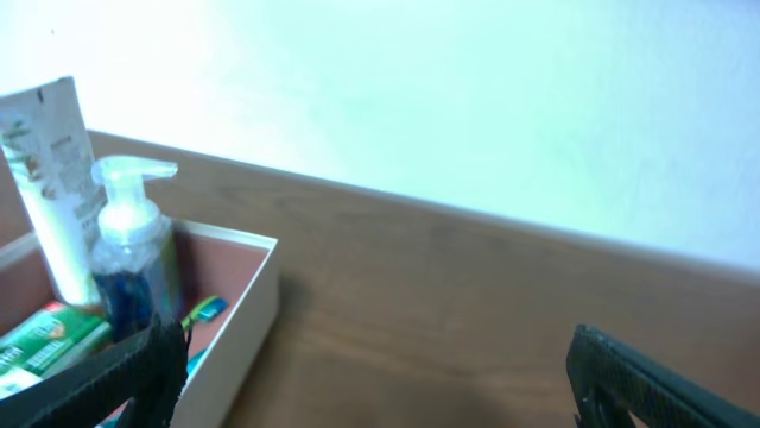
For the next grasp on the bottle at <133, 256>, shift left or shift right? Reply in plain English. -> I'm going with left.
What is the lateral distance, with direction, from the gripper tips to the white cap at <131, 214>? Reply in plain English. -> 18.6cm to the left.
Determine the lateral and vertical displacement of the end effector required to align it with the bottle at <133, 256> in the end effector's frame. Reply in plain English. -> The gripper should go 18.5cm to the left and 7.9cm down.
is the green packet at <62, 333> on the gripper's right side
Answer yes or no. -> no
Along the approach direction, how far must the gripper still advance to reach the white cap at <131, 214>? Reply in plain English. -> Roughly 18.8cm.
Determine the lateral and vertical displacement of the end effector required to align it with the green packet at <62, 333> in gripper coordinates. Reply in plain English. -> Go 25.2cm to the left and 14.3cm down.
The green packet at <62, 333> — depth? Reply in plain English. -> Estimated at 30.4cm.
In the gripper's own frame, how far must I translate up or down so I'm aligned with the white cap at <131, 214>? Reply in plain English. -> Go 5.0cm down.
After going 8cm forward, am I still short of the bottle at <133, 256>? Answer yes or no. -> yes
